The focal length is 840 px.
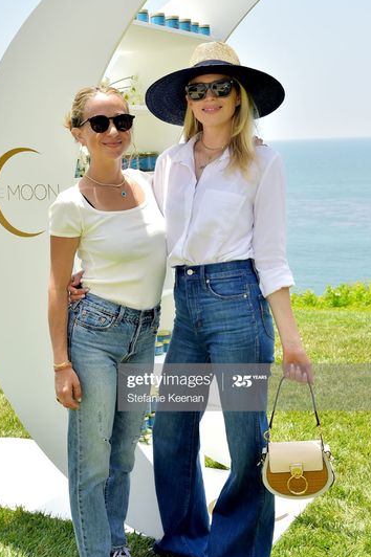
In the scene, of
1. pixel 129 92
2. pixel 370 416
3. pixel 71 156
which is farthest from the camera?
pixel 370 416

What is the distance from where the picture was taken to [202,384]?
108 inches

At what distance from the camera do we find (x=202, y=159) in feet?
8.59

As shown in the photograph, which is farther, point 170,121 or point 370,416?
point 370,416

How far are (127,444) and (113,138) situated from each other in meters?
1.01

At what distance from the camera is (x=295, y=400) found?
221 inches

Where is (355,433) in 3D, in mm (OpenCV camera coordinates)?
(946, 865, 4705)

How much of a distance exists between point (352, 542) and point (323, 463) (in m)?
0.84

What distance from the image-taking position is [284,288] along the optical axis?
8.25 ft

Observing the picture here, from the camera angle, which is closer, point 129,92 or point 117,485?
point 117,485

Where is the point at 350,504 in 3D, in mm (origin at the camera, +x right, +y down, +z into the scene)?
(724, 990, 3718)

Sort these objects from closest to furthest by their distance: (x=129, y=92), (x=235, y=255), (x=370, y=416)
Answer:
(x=235, y=255)
(x=129, y=92)
(x=370, y=416)

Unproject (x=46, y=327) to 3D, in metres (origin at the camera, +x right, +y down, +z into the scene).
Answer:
(-0.55, 0.19, 3.32)

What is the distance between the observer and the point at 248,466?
2.67 metres

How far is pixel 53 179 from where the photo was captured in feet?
10.4

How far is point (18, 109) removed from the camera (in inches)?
125

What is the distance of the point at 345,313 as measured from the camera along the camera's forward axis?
29.0 feet

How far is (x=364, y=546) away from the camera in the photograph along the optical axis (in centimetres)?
330

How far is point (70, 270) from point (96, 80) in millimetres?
882

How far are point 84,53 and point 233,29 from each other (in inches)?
51.3

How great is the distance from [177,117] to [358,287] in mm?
8420

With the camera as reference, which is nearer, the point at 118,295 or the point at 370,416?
the point at 118,295

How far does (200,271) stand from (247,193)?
0.89 ft
